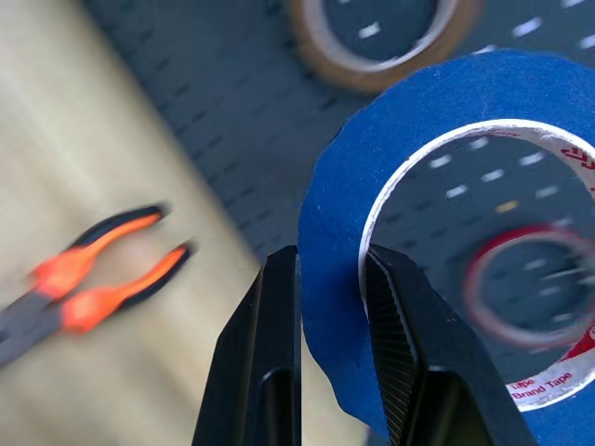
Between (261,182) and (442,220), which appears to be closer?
(442,220)

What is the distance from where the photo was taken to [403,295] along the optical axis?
7.2 cm

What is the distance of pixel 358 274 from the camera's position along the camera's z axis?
0.313 feet

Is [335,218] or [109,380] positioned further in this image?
[109,380]

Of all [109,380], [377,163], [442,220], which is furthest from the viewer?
[442,220]

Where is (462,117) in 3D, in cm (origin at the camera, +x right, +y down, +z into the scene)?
(4.4, -2.7, 9.4)

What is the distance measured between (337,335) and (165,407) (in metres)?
0.195

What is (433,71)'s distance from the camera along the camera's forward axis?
3.68 inches

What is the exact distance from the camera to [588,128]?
93 millimetres

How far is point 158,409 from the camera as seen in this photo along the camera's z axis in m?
0.235

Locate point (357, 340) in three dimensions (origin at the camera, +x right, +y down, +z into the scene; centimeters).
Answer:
(1.7, 3.1, 9.7)

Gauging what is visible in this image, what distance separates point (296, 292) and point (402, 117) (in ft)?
0.176

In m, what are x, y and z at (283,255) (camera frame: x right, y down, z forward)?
(-0.002, 0.008, 0.089)

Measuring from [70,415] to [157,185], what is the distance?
172 mm

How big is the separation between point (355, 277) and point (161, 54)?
25.5 centimetres

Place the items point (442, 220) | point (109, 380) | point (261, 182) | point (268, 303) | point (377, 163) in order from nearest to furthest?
point (268, 303), point (377, 163), point (109, 380), point (442, 220), point (261, 182)

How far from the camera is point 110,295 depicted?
0.225 metres

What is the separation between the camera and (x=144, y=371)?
237 millimetres

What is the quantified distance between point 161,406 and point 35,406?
0.075 m

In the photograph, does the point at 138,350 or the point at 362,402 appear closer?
the point at 362,402

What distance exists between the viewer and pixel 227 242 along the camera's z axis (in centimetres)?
32.4

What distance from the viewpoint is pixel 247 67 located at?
253mm

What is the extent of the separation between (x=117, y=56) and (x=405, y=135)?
276 mm
